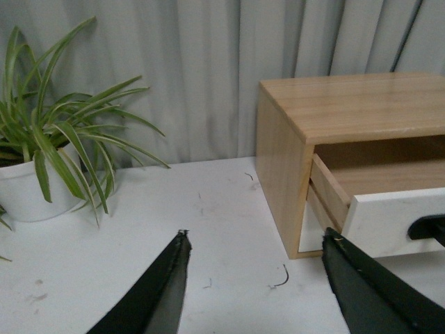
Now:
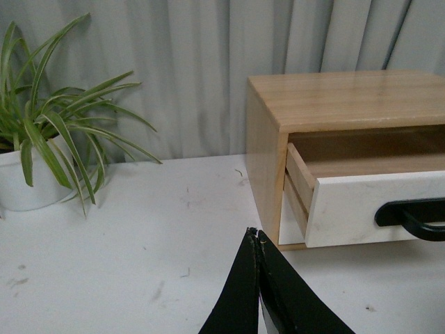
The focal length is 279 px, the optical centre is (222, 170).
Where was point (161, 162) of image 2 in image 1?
[169, 166]
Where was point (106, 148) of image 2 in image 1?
[112, 154]
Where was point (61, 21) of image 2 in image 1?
[67, 26]
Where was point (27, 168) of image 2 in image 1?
[43, 181]
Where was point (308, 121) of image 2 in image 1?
[333, 132]
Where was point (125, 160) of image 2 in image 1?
[132, 165]
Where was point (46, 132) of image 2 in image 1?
[55, 140]
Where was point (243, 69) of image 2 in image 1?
[253, 73]
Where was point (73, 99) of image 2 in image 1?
[80, 106]
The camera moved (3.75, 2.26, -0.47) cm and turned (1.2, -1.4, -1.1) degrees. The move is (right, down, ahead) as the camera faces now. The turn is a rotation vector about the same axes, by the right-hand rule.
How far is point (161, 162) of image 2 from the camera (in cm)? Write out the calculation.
In image 1: (169, 166)
Lens distortion: small
With the camera's turn undone = (169, 166) rotated by (-1.2, 1.4, 1.1) degrees = (176, 171)
Parallax in x = 176 − 161 = 15 px
Pixels from centre = 176 − 222 = -46 px
Depth = (focal length × move right − pixels from centre × move ahead) / parallax = (279 × 3.75 − (-46) × (-0.47)) / 15 = (1046.25 − 21.62) / 15 = 1024.63 / 15 = 68.3 cm
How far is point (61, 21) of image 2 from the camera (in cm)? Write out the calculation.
In image 1: (67, 26)
Lens distortion: small
With the camera's turn undone = (67, 26) rotated by (-1.2, 1.4, 1.1) degrees = (80, 32)
Parallax in x = 80 − 61 = 19 px
Pixels from centre = 80 − 222 = -142 px
Depth = (focal length × move right − pixels from centre × move ahead) / parallax = (279 × 3.75 − (-142) × (-0.47)) / 19 = (1046.25 − 66.74) / 19 = 979.51 / 19 = 51.6 cm
